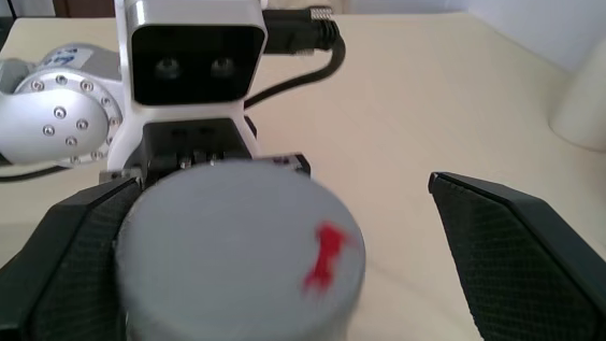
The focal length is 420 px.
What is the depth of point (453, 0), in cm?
82.8
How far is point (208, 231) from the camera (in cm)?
8.1
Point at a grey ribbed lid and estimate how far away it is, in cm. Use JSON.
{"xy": [217, 253], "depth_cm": 7.8}
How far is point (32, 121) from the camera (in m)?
0.208
